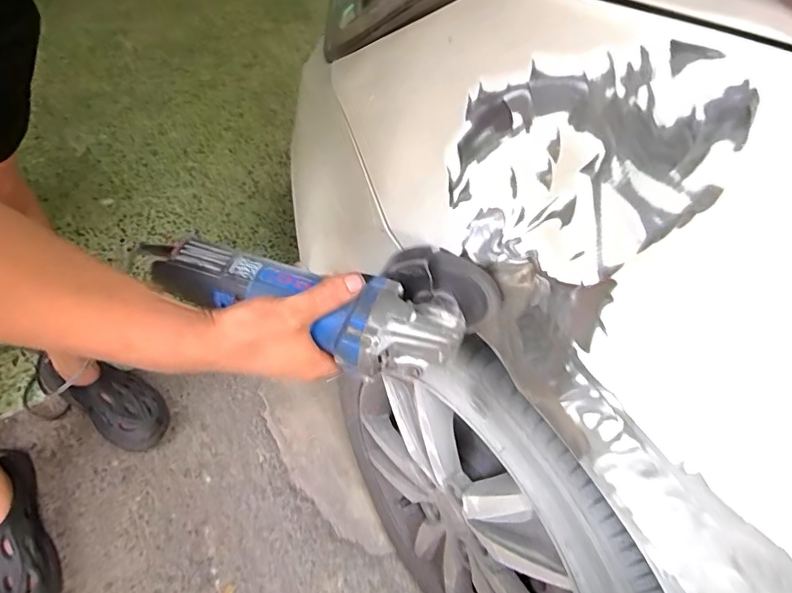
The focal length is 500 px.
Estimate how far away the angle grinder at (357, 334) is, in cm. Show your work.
Edges: (151, 280), (500, 293)
Actual span ≈ 28.5 cm
Span in pixels = √((500 − 151)² + (293 − 280)²) = 349 px
Depth = focal length × actual span ÷ span in pixels = 500 × 28.5 ÷ 349 = 40.8 cm
